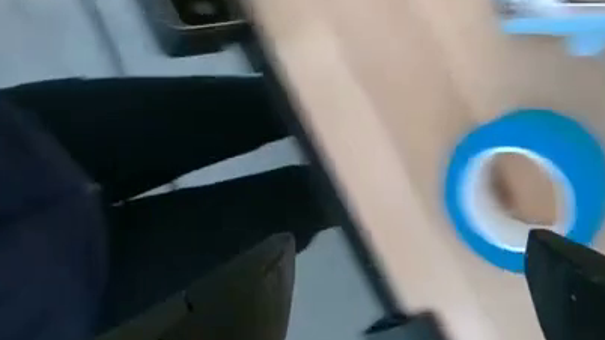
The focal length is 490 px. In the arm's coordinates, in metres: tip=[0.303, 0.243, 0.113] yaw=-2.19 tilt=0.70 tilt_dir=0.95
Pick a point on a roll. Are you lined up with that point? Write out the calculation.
Roll: pixel (538, 134)
Spot straight below the gripper: (546, 158)
Gap right in the picture ≈ -0.004 m
Gap up in the picture ≈ 0.008 m
Picture right, in the arm's axes = (cos(yaw), sin(yaw)) = (cos(-2.19), sin(-2.19)) = (-0.580, -0.814)
Picture up, in the arm's axes = (-sin(yaw), cos(yaw)) = (0.814, -0.580)
Move = gap right × picture right + gap up × picture up = -0.004 × (-0.580, -0.814) + 0.008 × (0.814, -0.580) = (0.009, -0.001) m
New position = tip + move = (0.303, 0.243) + (0.009, -0.001) = (0.312, 0.242) m
Distance to move = √(0.009² + (-0.001)²) = 0.009 m
Lined up (within 0.02 m)? 0.009 < 0.02, so yes
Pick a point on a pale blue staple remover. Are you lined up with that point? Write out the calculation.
Pale blue staple remover: pixel (538, 11)
Spot straight below the gripper: (546, 158)
Gap right in the picture ≈ -0.014 m
Gap up in the picture ≈ 0.048 m
Picture right, in the arm's axes = (cos(yaw), sin(yaw)) = (cos(-2.19), sin(-2.19)) = (-0.580, -0.814)
Picture up, in the arm's axes = (-sin(yaw), cos(yaw)) = (0.814, -0.580)
Move = gap right × picture right + gap up × picture up = -0.014 × (-0.580, -0.814) + 0.048 × (0.814, -0.580) = (0.047, -0.016) m
New position = tip + move = (0.303, 0.243) + (0.047, -0.016) = (0.350, 0.227) m
Distance to move = √(0.047² + (-0.016)²) = 0.050 m
Lined up (within 0.02 m)? 0.050 ≥ 0.02, so no
